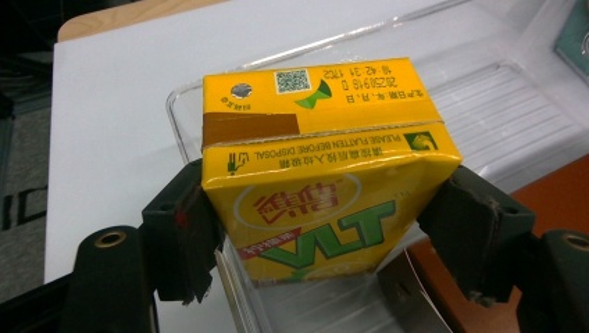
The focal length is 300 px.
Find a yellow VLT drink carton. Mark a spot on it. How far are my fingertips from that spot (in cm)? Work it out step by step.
Where the fingertips would meet: at (321, 172), depth: about 11.2 cm
Yellow VLT drink carton: at (332, 157), depth: about 6.9 cm
Forward = object depth - fingertip depth = 6.9 - 11.2 = -4.3 cm
Right of the fingertips: about -0.1 cm
Down from the fingertips: about -0.4 cm
Total distance = sqrt(forward^2 + right^2 + down^2) = sqrt((-4.3)^2 + (-0.1)^2 + (-0.4)^2) = 4.3 cm
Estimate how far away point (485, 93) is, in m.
0.23
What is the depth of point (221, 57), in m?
0.27
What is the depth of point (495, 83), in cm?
23.9
